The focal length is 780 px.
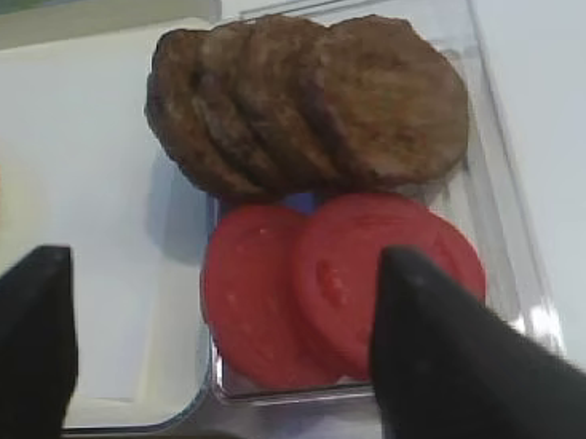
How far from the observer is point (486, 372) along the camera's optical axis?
0.084 metres

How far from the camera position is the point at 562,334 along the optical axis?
346mm

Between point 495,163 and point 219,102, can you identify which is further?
point 495,163

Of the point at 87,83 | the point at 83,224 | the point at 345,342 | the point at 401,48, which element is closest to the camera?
the point at 345,342

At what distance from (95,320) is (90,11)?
0.632 feet

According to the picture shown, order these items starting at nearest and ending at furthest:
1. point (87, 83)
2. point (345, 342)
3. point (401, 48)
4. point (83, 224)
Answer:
point (345, 342)
point (401, 48)
point (83, 224)
point (87, 83)

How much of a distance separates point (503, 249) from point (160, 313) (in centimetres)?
16.4

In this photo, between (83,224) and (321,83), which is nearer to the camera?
(321,83)

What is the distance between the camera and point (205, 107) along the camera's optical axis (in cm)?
34.2

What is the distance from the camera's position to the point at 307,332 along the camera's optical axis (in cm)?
32.7

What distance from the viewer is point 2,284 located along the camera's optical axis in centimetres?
10.0

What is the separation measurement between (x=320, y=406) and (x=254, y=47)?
0.162m

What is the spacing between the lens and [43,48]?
0.481 metres

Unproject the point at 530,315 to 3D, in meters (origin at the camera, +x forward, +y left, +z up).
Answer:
(0.352, -0.101, -0.040)

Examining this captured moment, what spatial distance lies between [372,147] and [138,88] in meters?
0.169

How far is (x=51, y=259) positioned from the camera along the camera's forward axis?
0.356 ft

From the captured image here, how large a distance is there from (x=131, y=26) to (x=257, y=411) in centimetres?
24.8

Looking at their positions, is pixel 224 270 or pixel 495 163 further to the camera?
pixel 495 163

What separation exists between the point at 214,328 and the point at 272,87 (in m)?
0.107

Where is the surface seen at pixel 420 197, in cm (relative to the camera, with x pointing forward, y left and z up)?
(37.3, -6.0, 1.1)

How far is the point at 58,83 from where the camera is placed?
0.465 m

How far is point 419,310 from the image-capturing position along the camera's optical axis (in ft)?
0.329

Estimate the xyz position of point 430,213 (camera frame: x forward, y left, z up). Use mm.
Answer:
(356, -61, 3)
